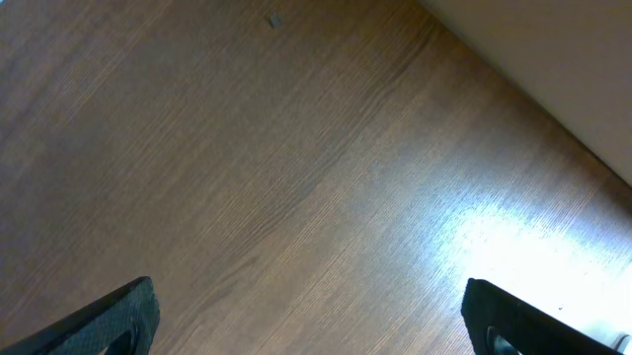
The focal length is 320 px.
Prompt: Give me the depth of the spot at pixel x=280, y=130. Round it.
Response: Approx. 39 cm.

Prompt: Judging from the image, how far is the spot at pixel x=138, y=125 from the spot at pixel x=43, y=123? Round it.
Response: Approx. 11 cm.

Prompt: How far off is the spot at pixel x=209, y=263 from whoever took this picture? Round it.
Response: Approx. 38 cm.

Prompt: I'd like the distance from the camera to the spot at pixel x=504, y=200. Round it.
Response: Approx. 41 cm.

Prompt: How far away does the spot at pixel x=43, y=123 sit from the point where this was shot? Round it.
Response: Approx. 37 cm.

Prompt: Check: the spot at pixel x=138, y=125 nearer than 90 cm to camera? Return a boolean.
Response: True

